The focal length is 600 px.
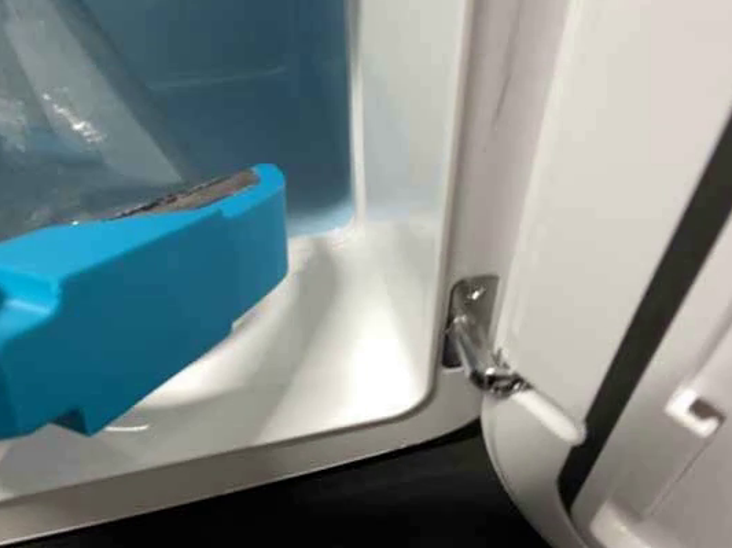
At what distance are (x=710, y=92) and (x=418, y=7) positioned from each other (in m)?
0.06

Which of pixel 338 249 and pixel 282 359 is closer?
pixel 282 359

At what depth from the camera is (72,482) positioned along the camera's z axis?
16.2cm

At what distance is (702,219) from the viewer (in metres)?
0.09

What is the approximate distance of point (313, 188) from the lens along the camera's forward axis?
0.797ft

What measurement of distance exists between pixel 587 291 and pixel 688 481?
0.148 feet

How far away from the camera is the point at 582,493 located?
14.3 cm

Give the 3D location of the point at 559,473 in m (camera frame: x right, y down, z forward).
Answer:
(0.048, 0.049, 0.147)

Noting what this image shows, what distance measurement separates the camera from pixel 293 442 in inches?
6.76

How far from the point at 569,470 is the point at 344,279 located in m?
0.10

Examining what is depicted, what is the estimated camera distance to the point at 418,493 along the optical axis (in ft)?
0.61

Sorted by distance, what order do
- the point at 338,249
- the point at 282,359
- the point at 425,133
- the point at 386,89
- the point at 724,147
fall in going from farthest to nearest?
the point at 338,249 → the point at 282,359 → the point at 386,89 → the point at 425,133 → the point at 724,147

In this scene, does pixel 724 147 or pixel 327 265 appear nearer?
pixel 724 147

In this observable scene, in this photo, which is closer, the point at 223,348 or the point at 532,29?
the point at 532,29

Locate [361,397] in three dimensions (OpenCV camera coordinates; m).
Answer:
(-0.001, 0.037, 0.178)

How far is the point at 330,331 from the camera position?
0.20 metres

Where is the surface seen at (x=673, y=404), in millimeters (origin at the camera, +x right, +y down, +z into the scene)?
(57, 24, 111)

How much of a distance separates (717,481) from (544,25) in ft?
0.30

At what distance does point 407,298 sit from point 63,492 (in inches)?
4.26

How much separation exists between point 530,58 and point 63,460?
157 millimetres

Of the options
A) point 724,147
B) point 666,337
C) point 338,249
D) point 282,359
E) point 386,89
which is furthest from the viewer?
point 338,249

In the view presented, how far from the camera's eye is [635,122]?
9.4 centimetres

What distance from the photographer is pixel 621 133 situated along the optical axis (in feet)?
0.32
